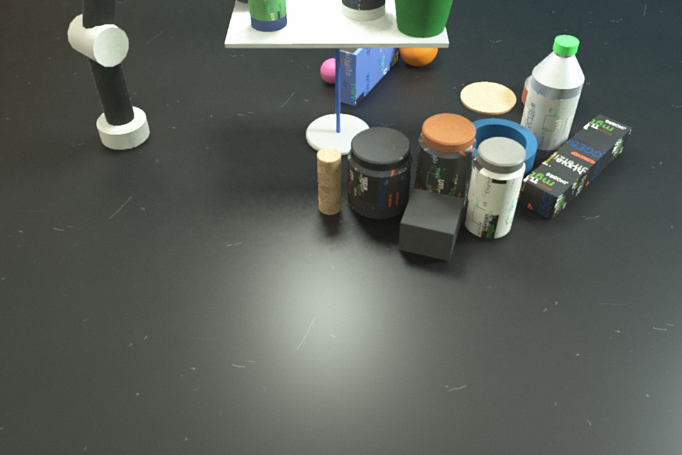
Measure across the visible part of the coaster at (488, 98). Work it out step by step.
Physical size ≈ 8.6 cm
Endpoints: (461, 98), (515, 98)
Size in pixels = 515 - 461 = 54 px
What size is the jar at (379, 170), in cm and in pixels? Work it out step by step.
Physical size ≈ 11.6 cm
Endpoints: (378, 218), (380, 127)
Size in pixels = sqrt((380 - 378)^2 + (218 - 127)^2) = 91 px
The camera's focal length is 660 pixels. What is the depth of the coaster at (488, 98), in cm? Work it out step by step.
Distance = focal length * physical size / size in pixels = 660 * 8.6 / 54 = 105.1 cm
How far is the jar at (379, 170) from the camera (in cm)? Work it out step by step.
Distance = focal length * physical size / size in pixels = 660 * 11.6 / 91 = 84.1 cm
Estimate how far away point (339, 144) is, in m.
0.971
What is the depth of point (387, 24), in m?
0.848
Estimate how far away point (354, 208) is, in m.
0.870
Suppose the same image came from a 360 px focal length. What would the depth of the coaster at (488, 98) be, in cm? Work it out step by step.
Distance = focal length * physical size / size in pixels = 360 * 8.6 / 54 = 57.3 cm
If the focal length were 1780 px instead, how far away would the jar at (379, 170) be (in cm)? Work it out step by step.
Distance = focal length * physical size / size in pixels = 1780 * 11.6 / 91 = 226.9 cm
